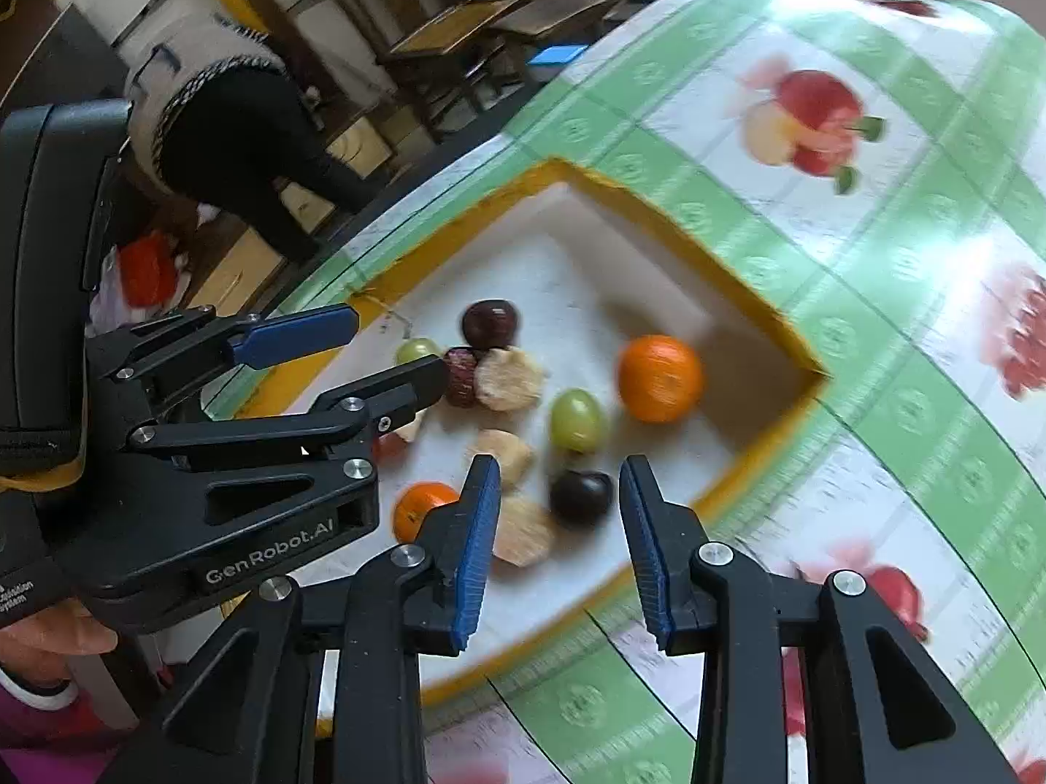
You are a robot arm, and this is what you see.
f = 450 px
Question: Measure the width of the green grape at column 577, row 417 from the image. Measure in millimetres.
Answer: 24 millimetres

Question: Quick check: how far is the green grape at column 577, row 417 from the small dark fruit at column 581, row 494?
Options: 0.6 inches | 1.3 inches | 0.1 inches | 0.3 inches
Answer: 1.3 inches

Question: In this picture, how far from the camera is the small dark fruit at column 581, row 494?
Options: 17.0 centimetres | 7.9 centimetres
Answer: 17.0 centimetres

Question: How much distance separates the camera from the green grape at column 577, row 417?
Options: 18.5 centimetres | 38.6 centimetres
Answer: 18.5 centimetres

